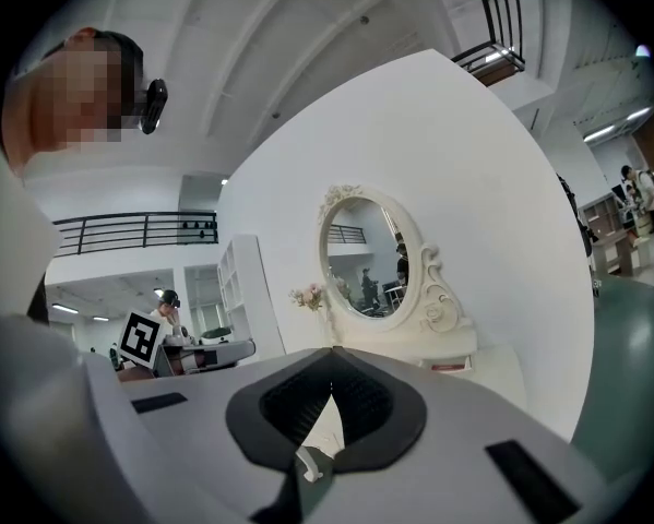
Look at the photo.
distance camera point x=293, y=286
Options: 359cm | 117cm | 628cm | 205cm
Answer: 117cm
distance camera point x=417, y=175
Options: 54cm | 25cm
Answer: 54cm
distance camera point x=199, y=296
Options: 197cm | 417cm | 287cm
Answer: 287cm
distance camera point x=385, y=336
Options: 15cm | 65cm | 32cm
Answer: 65cm
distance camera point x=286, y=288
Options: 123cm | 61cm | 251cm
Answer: 123cm
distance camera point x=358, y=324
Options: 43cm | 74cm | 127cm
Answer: 74cm
